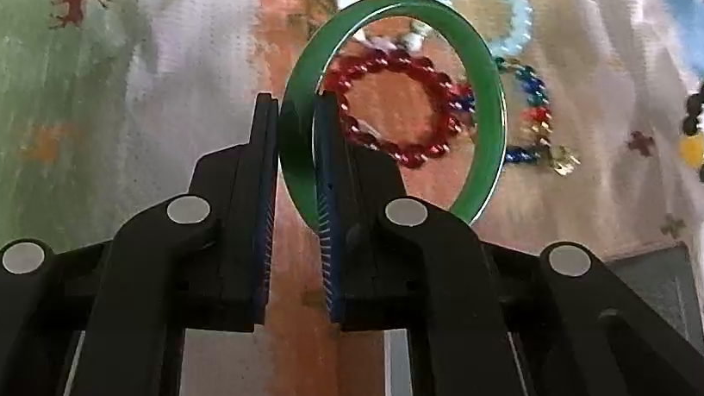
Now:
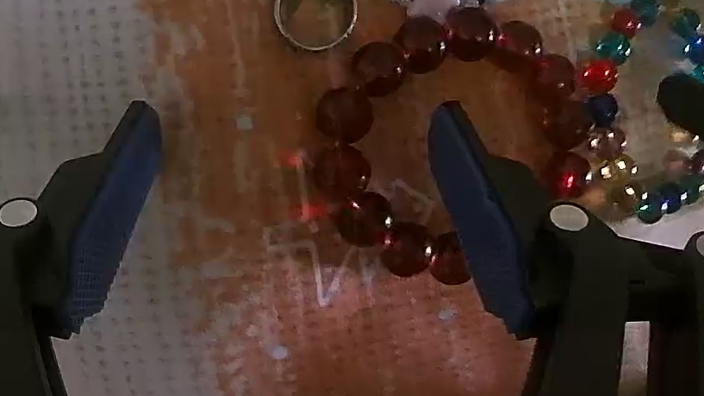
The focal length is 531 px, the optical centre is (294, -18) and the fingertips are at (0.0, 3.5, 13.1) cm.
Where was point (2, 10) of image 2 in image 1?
[182, 24]
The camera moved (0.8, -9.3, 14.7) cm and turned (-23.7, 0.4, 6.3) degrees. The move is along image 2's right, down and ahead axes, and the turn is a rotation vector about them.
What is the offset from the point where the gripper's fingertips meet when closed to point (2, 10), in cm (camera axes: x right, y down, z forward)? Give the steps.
In image 1: (182, 24)
Lens distortion: noticeable, but triangulation still works here
Without the rotation = (182, 24) rotated by (23.7, -0.4, -6.3) degrees = (165, -189)
Parallax in y = -189 - 10 = -199 px
Pixels from centre = -189 - (-18) = -171 px
Depth = (focal length · move down - pixels from centre · move ahead) / parallax = (531 · (-9.3) - (-171) · 14.7) / (-199) = (-4938.3 - (-2513.7)) / (-199) = -2424.6 / (-199) = 12.2 cm
Right of the camera ≈ -7.5 cm
Down from the camera ≈ 0.7 cm
Offset = (right, down, depth) - fingertips = (-7.5, 0.7, 12.2) - (0.0, 3.5, 13.1) = (-7.5, -2.8, -0.9) cm
Would the fingertips close on that exact spot? no
